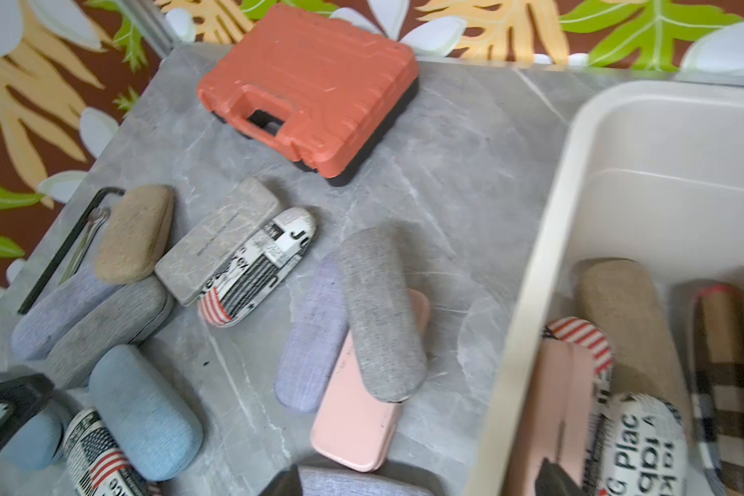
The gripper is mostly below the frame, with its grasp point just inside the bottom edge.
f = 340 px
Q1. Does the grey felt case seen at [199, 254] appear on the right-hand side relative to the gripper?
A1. No

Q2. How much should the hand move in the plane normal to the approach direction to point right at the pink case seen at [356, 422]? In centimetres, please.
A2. To center the pink case seen at [356, 422] on the tool axis, the gripper moves 4.9 centimetres to the left and 14.1 centimetres down.

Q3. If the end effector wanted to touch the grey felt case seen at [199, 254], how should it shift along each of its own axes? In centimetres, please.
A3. The TCP reaches the grey felt case seen at [199, 254] after a tool-frame translation of 25.2 centimetres to the left, 4.7 centimetres down and 31.4 centimetres forward.

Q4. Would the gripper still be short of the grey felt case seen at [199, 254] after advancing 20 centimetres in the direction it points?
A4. Yes

